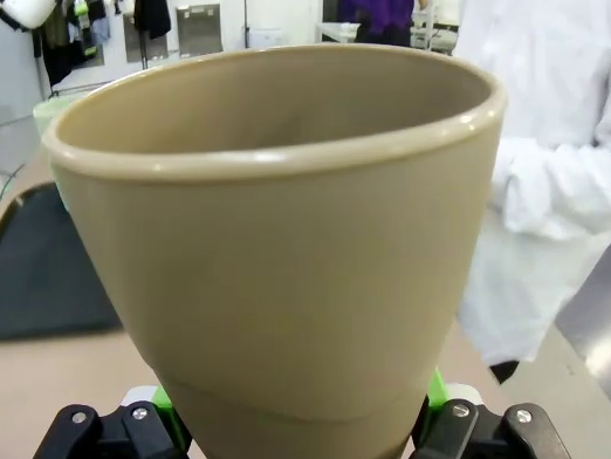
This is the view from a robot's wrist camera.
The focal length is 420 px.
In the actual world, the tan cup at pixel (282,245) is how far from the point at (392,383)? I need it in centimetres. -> 4.1 centimeters
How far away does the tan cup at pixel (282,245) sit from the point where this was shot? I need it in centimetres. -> 5.3 centimeters
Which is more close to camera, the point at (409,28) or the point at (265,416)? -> the point at (265,416)
